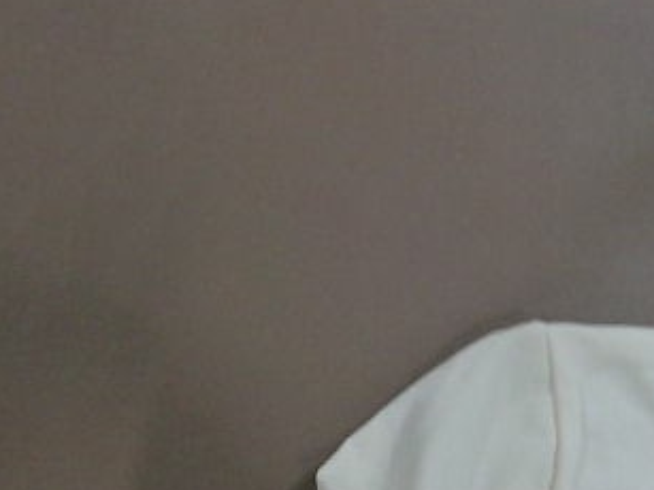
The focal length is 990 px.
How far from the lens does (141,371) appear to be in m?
0.305

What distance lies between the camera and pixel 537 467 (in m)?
0.319

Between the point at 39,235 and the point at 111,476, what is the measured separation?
80mm

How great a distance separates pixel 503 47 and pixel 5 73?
185 millimetres

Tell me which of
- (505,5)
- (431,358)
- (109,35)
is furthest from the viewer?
(505,5)

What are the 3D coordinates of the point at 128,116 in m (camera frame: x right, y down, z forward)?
(-0.067, -0.044, 0.339)

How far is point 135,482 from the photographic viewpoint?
292mm

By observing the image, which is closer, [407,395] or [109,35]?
[407,395]

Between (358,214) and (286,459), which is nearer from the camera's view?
(286,459)

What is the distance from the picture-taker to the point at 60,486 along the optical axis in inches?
11.29

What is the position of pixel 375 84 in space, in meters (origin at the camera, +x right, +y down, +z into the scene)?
(0.018, -0.060, 0.367)

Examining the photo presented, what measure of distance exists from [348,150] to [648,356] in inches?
5.09

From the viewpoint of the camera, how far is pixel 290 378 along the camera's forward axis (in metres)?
0.315

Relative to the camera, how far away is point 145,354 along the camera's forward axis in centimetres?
30.8

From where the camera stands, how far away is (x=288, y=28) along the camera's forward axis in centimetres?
36.7

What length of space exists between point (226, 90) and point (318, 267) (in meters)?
0.072

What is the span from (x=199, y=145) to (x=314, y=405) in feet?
0.319

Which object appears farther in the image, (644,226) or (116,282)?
(644,226)

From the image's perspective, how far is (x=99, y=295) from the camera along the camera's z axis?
312mm

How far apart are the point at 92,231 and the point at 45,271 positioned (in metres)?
0.020

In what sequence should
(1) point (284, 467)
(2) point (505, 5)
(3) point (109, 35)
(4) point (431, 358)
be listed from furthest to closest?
1. (2) point (505, 5)
2. (3) point (109, 35)
3. (4) point (431, 358)
4. (1) point (284, 467)

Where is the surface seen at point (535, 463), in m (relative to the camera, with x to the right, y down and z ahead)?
(0.068, 0.071, 0.320)

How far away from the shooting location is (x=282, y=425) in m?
0.308
